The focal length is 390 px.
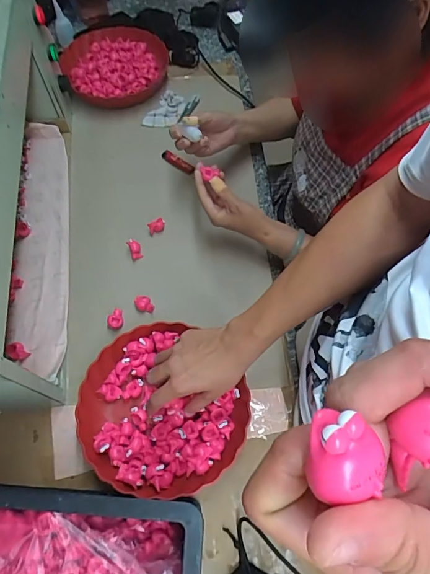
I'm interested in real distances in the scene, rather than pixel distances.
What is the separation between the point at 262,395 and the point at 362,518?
0.520 m

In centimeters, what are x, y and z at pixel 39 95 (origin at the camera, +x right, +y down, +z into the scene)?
(-32.0, -35.1, 71.0)

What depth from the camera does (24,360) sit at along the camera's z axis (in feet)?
1.989

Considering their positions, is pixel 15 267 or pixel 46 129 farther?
pixel 46 129

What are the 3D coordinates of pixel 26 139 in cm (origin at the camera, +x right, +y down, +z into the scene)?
(-37.5, -29.4, 77.4)

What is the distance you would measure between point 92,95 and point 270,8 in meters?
0.517

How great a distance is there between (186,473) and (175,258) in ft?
1.172

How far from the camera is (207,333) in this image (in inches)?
19.20

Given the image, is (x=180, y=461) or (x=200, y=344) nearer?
(x=200, y=344)

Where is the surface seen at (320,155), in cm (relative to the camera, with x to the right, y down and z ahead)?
(17.6, -21.9, 64.9)

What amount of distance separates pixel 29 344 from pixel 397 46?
66.6 centimetres

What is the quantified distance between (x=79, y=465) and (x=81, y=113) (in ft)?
2.240

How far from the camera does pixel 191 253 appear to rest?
71.1 centimetres

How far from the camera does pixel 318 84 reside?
50.4cm

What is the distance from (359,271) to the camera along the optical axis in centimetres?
39.6

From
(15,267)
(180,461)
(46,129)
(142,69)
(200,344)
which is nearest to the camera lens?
(200,344)

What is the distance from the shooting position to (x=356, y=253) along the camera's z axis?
0.390 m

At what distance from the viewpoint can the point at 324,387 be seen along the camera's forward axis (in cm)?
43.2

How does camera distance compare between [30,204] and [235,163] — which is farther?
[235,163]

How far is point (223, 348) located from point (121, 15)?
91.1 centimetres

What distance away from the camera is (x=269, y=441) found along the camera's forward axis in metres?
0.584

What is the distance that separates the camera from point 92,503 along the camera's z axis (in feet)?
1.312

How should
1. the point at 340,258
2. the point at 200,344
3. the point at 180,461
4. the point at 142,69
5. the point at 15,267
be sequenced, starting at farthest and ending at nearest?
the point at 142,69
the point at 15,267
the point at 180,461
the point at 200,344
the point at 340,258
